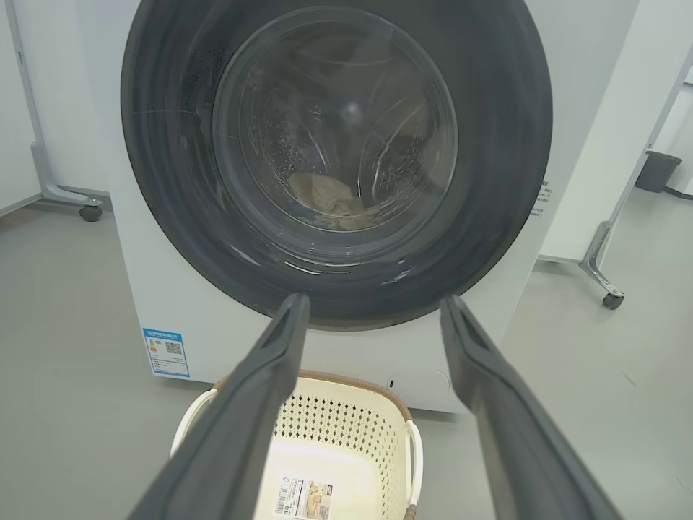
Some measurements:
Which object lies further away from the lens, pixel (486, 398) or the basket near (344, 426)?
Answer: basket near (344, 426)
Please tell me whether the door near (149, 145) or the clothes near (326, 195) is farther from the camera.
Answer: clothes
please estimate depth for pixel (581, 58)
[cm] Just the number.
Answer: 34.7
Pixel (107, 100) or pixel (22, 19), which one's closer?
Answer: pixel (107, 100)
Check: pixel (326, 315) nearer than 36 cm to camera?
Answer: No
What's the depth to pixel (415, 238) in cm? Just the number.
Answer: 48.0
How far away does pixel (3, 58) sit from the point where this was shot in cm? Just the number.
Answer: 101.0
